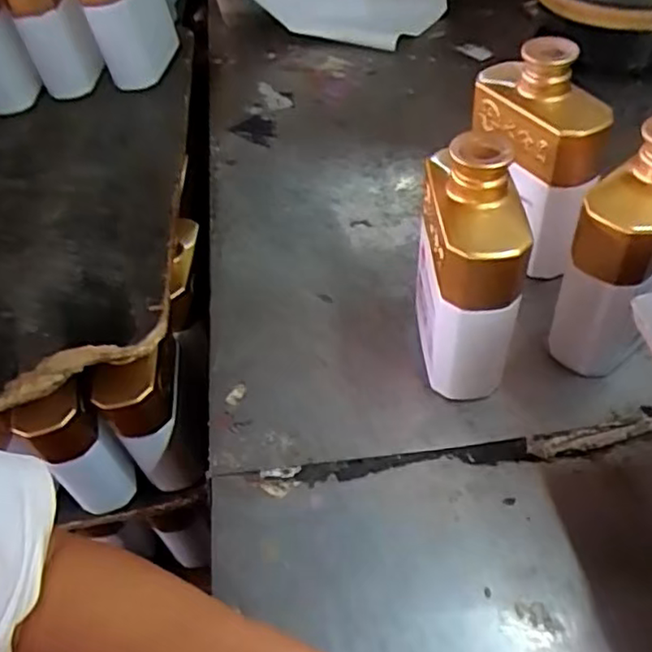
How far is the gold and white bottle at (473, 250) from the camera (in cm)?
43.5
